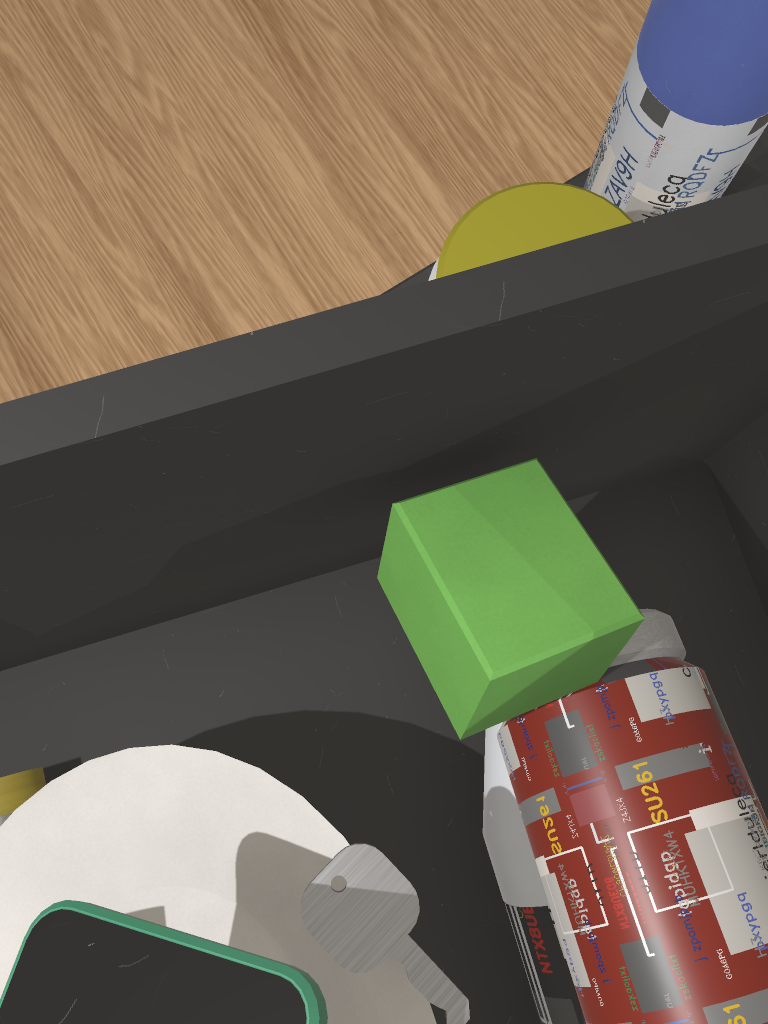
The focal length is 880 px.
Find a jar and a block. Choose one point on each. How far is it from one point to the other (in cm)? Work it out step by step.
Jar: at (647, 840), depth ≈ 22.5 cm
Block: at (503, 595), depth ≈ 21.1 cm
Difference in the image plane ≈ 7.4 cm
Depth difference = 22.5 − 21.1 = 1.4 cm
Total distance = √(difference in the image plane² + depth difference²) = √(7.4² + 1.4²) = 7.5 cm
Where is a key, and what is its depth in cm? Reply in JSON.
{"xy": [375, 924], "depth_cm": 22.0}
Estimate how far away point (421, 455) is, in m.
0.228
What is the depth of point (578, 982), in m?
0.236
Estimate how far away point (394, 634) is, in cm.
36.0
